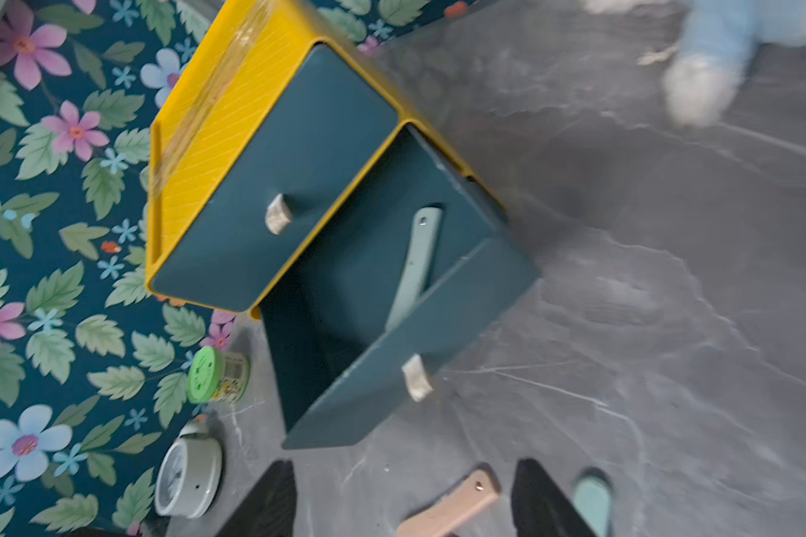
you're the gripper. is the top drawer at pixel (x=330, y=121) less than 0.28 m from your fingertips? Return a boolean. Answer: True
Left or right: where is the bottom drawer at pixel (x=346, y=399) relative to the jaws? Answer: Left.
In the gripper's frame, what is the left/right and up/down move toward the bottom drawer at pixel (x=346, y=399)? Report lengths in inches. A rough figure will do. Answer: Left by 1 in, down by 4 in.
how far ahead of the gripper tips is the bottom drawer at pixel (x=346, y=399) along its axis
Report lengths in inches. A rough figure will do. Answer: 5 in.
